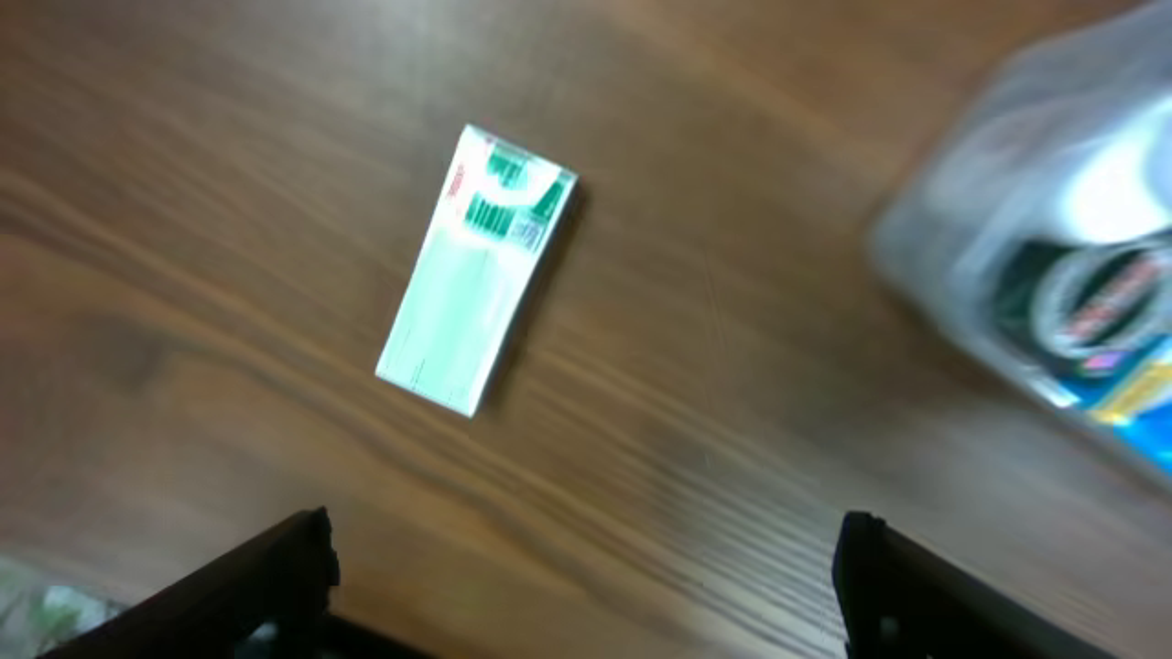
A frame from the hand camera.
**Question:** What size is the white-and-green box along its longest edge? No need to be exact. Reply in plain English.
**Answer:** It's 12 cm long.

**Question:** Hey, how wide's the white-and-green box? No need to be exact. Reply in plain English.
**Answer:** The white-and-green box: about 5 cm.

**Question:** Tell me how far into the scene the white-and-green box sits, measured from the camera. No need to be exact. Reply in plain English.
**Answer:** Depth: 25 cm.

